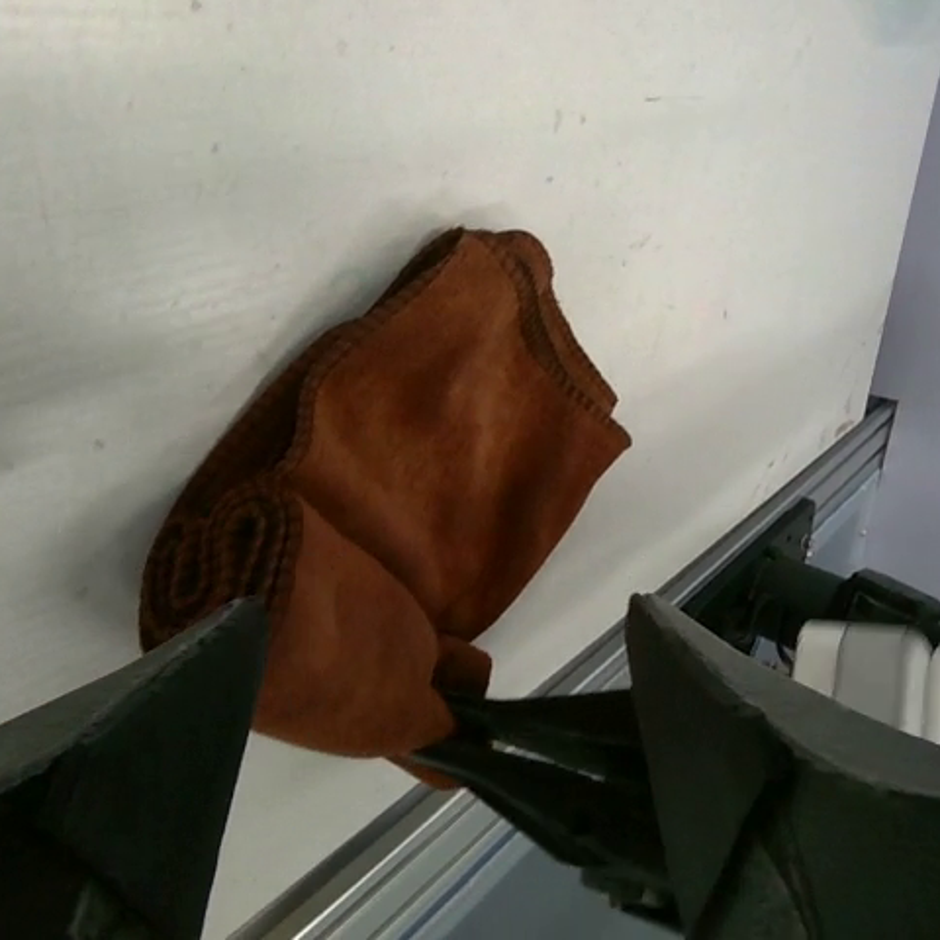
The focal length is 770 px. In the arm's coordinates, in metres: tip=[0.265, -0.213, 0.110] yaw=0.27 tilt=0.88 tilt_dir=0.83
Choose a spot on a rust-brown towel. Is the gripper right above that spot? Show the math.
Rust-brown towel: pixel (404, 478)
Spot straight below the gripper: (242, 485)
Error right in the image: about 0.065 m
Error up in the image: about -0.023 m
Image right, in the arm's axes = (cos(yaw), sin(yaw)) = (cos(0.27), sin(0.27)) = (0.964, 0.267)
Image up, in the arm's axes = (-sin(yaw), cos(yaw)) = (-0.267, 0.964)
Move = error right * image right + error up * image up = 0.065 * (0.964, 0.267) + (-0.023) * (-0.267, 0.964) = (0.069, -0.005) m
Goal = tip + move = (0.265, -0.213) + (0.069, -0.005) = (0.334, -0.218) m
Distance to move = sqrt(0.069^2 + (-0.005)^2) = 0.069 m
Lined up (within 0.02 m)? 0.069 >= 0.02, so no
